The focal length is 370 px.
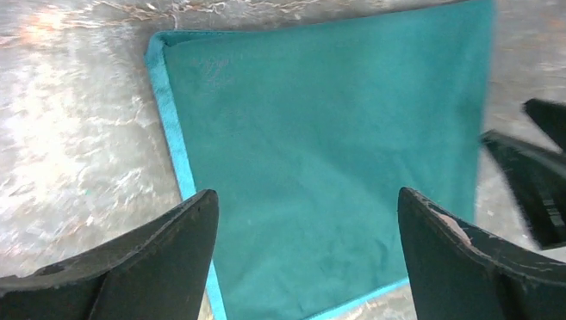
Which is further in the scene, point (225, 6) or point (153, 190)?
point (153, 190)

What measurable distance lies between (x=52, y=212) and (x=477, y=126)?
0.309 meters

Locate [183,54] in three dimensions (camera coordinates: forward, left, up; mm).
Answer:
(204, 53, 57)

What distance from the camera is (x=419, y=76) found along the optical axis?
10.32 inches

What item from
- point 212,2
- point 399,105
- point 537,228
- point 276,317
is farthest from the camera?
point 276,317

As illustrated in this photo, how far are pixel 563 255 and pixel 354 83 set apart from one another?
16.6 centimetres

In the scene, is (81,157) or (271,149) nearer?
(81,157)

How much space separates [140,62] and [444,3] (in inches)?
7.88

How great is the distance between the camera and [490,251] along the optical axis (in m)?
0.081

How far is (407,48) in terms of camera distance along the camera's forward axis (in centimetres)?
25.0

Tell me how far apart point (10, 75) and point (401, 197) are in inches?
7.34

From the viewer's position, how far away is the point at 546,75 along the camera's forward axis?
1.010ft

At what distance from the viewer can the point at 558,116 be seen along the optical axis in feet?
0.772

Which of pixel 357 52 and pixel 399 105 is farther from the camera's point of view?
pixel 399 105

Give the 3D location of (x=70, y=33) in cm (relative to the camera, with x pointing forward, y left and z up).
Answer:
(18.4, 10.2, 6.1)

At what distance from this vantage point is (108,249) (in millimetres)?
90

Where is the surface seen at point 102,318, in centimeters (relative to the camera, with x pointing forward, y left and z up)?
(7.0, 3.2, -2.9)

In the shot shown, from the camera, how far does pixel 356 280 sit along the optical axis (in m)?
0.319

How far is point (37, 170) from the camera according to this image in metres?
0.202

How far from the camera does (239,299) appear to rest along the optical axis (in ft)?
0.928

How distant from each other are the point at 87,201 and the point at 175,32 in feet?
0.350

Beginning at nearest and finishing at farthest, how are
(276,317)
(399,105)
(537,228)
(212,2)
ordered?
(212,2), (537,228), (399,105), (276,317)

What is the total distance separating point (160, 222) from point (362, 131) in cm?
18.3
